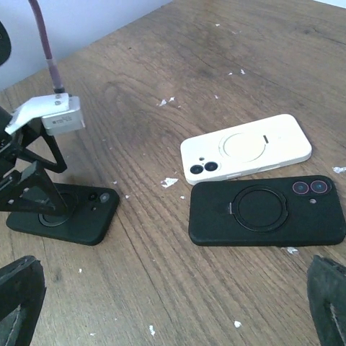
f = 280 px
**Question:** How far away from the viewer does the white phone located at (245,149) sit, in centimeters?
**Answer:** 34.4 centimeters

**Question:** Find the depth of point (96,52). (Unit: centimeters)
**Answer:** 64.1 centimeters

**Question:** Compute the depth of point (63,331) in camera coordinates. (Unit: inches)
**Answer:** 10.9 inches

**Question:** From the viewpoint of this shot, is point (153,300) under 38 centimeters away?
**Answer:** yes

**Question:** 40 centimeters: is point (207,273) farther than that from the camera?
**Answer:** no

